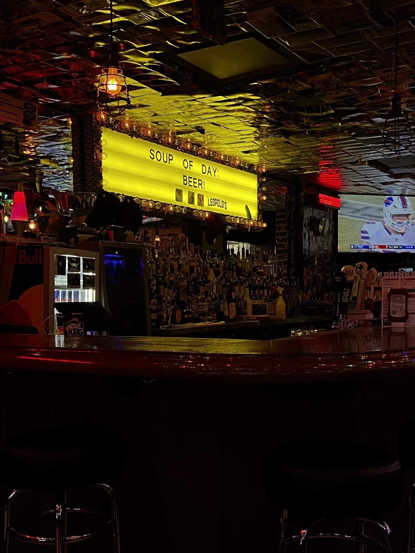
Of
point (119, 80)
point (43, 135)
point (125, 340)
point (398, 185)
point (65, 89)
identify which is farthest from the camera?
point (398, 185)

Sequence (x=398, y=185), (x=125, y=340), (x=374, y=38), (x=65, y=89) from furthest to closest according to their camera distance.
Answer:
(x=398, y=185) → (x=65, y=89) → (x=374, y=38) → (x=125, y=340)

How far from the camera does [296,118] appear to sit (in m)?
6.13

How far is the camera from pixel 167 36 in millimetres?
4223

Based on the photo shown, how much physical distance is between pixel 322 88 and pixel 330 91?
0.39 ft

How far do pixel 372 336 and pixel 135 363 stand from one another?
1266 mm

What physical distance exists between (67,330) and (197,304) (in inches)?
123

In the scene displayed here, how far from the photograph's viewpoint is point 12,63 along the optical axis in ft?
15.1

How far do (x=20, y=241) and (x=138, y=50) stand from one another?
168cm

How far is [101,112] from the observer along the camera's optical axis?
5117 mm

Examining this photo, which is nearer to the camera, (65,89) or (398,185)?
(65,89)

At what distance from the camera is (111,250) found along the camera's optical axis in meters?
4.25

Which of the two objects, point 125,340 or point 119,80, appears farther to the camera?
point 119,80

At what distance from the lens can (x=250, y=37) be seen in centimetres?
429

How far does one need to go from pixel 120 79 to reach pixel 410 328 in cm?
215

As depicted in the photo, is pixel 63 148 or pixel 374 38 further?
pixel 63 148

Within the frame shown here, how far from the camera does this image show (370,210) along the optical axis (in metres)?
11.0

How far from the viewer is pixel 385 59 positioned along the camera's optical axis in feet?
15.2

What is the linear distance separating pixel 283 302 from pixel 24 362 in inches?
209

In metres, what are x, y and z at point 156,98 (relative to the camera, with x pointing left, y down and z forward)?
(0.45, -1.60, 5.39)

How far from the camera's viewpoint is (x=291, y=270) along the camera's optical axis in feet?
29.1

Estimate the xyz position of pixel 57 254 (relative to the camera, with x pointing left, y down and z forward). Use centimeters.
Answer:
(92, -13, 370)

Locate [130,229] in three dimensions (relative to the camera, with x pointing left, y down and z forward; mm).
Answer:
(625, -386, 4895)
